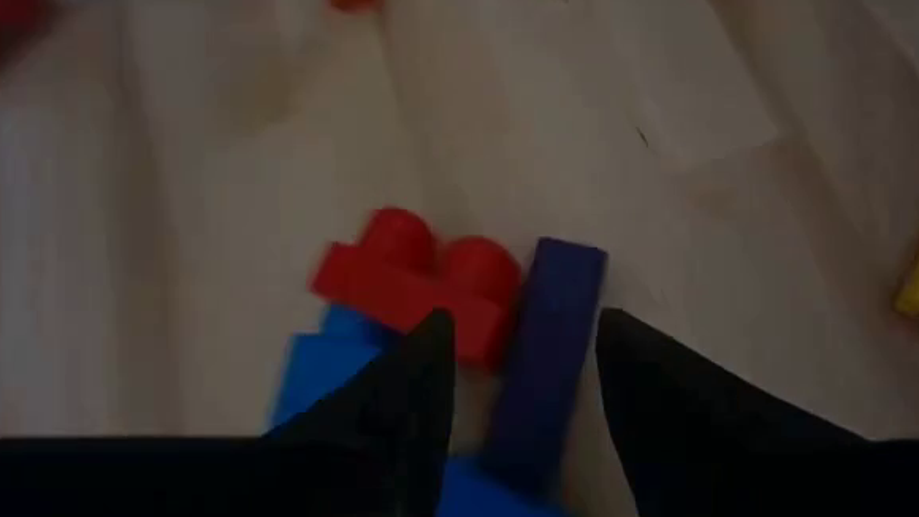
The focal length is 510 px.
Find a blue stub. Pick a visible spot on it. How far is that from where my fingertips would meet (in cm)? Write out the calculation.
Where the fingertips would meet: pixel (534, 335), depth ≈ 11.0 cm
Blue stub: pixel (523, 446), depth ≈ 15.7 cm
Ahead = object depth - fingertip depth = 15.7 - 11.0 = 4.7 cm
Right of the fingertips ≈ 0.1 cm
Down from the fingertips ≈ 4.2 cm
Distance = √(ahead² + right² + down²) = √(4.7² + 0.1² + 4.2²) = 6.3 cm
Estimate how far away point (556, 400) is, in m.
0.159
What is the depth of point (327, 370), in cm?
15.9
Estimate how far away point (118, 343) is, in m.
0.213
